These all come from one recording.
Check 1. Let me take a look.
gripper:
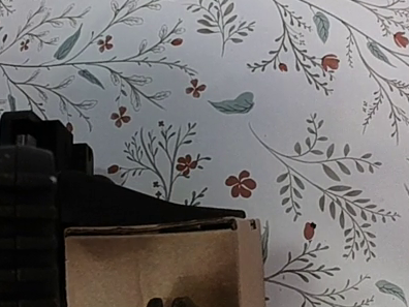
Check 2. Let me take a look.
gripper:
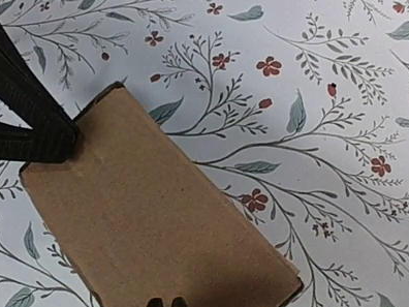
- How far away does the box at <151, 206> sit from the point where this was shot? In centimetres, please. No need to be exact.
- 13 centimeters
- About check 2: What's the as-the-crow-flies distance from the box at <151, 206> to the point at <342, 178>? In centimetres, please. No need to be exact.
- 14 centimeters
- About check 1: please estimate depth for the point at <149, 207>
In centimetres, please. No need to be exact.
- 12 centimeters
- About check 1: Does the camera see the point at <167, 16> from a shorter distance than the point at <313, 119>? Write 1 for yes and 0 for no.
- 0
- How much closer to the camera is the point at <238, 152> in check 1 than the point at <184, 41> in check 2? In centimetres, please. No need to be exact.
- 5 centimeters
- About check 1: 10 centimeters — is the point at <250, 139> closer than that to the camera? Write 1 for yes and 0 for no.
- 0
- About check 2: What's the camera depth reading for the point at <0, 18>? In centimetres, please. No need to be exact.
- 30 centimeters
